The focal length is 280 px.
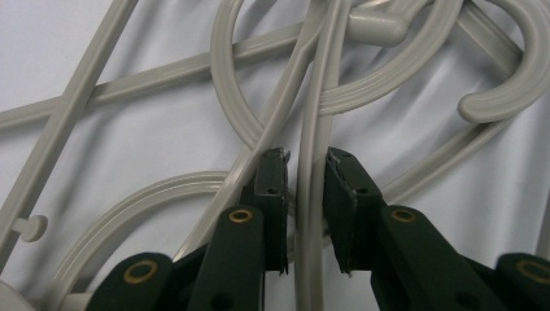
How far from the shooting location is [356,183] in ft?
0.247

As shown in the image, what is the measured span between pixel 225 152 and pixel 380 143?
0.228ft

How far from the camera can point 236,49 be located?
0.430 ft

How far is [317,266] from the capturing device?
0.086 meters

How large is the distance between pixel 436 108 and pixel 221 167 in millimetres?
100

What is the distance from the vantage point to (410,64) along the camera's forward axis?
0.286ft

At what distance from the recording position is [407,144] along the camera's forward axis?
122 mm

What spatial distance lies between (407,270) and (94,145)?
14.1 cm

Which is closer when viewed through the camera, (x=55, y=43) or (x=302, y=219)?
(x=302, y=219)

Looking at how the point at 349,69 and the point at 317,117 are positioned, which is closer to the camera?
the point at 317,117

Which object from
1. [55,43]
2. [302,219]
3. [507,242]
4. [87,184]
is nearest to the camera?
[302,219]

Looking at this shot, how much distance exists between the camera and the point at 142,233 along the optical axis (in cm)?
12.2

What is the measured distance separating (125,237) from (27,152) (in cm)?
6.8

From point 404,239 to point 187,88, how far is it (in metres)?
0.116

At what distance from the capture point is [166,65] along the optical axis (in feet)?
0.446

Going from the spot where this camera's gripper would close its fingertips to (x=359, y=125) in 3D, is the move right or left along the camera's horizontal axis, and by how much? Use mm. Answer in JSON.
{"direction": "right", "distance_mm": 28}

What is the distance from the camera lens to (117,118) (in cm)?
13.7

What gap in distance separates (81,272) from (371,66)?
154 millimetres

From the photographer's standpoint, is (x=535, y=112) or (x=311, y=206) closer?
(x=311, y=206)

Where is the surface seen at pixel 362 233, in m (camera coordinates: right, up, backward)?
(0.023, -0.020, -0.073)

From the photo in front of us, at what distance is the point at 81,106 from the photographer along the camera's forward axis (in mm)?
131

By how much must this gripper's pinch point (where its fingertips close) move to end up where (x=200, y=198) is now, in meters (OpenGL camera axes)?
(-0.043, -0.012, -0.010)

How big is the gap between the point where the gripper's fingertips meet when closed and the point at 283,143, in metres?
0.014

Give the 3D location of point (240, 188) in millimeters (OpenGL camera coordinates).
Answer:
(-12, -11, -95)

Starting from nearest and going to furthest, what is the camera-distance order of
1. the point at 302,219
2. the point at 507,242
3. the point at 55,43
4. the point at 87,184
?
the point at 302,219
the point at 507,242
the point at 87,184
the point at 55,43

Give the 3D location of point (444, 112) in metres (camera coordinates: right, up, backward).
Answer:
(0.075, 0.019, -0.125)

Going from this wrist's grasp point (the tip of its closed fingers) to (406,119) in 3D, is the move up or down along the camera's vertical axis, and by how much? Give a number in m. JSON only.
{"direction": "up", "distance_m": 0.023}
